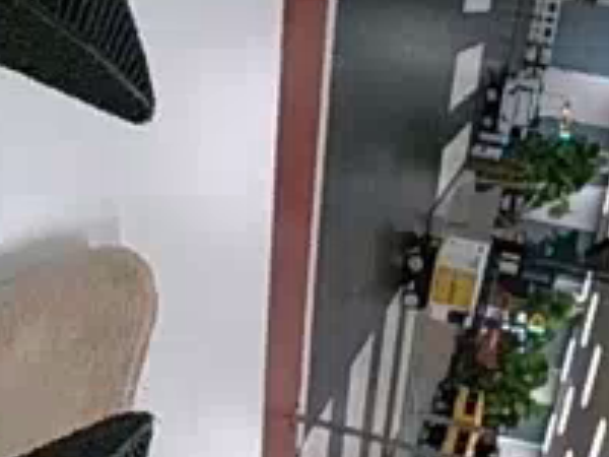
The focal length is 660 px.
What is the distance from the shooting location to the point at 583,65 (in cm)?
1434.1

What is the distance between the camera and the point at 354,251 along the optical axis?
4.20 metres

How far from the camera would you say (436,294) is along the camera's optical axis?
5.74 metres

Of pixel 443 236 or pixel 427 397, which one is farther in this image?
pixel 427 397

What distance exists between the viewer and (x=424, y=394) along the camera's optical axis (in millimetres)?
8581

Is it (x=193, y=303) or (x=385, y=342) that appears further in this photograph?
(x=385, y=342)

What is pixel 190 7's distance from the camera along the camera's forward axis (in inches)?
16.40

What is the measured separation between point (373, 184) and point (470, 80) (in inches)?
149.37

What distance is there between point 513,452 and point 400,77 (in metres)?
12.43

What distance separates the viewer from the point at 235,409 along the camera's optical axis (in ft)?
1.96

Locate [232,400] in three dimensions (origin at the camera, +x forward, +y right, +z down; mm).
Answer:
(583, -60, 150)

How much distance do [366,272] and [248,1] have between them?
13.695 feet

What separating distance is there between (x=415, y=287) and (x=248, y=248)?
218.97 inches

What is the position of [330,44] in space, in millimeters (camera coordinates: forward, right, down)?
(3122, 133, -851)

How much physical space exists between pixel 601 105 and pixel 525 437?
7697mm

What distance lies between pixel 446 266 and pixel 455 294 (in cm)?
25.8

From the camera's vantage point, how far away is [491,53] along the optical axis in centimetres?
875.1

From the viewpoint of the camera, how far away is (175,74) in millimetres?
417

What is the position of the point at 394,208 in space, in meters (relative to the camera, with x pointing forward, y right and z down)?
(5.067, 0.706, -0.151)

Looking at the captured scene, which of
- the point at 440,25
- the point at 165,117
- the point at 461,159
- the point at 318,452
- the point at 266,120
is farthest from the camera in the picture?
the point at 461,159

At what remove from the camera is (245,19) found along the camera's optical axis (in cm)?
47.8

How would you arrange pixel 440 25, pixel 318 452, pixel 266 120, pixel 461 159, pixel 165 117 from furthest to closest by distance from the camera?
pixel 461 159 → pixel 440 25 → pixel 318 452 → pixel 266 120 → pixel 165 117

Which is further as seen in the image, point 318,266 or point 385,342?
point 385,342
